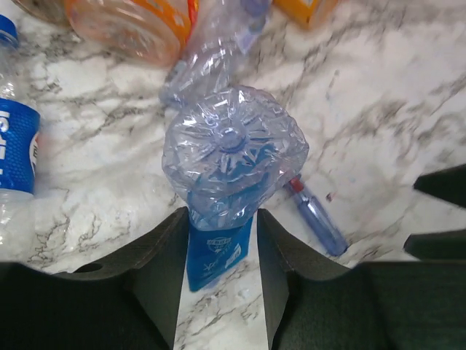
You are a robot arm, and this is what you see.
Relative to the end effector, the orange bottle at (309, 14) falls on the right.
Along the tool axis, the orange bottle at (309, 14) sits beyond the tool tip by 10 inches.
